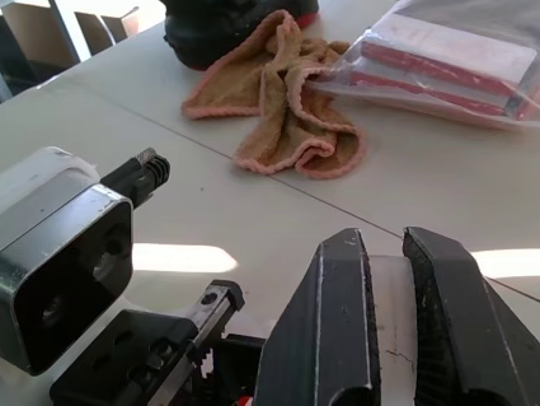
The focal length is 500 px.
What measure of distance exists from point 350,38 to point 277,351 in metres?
0.660

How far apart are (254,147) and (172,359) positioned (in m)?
0.367

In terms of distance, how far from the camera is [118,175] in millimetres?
163

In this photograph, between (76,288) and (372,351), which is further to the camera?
(76,288)

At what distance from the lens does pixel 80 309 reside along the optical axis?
0.419ft

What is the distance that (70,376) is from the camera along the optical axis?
14.6cm

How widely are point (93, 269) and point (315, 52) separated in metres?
0.502

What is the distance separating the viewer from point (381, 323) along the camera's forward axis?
7.7 centimetres

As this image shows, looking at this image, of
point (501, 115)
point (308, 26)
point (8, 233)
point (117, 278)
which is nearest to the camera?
point (8, 233)

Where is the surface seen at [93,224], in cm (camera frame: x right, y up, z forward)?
(-4.2, -0.5, 12.5)

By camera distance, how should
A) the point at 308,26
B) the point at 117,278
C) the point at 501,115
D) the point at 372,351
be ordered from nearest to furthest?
the point at 372,351
the point at 117,278
the point at 501,115
the point at 308,26

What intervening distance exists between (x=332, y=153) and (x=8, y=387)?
37.5cm

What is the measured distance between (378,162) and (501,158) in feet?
0.362

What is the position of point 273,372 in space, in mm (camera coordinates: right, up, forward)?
(1, -21, 62)

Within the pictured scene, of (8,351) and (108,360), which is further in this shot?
(108,360)

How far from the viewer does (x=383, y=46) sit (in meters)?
0.494

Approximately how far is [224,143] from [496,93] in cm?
27.0

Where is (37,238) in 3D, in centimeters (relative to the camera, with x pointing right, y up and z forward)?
(-5.2, -0.8, 11.7)

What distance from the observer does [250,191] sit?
1.535 ft

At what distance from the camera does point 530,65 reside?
45.1 cm

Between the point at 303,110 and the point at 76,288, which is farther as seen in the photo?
the point at 303,110

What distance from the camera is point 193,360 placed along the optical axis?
158 mm

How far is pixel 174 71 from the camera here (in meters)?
0.680
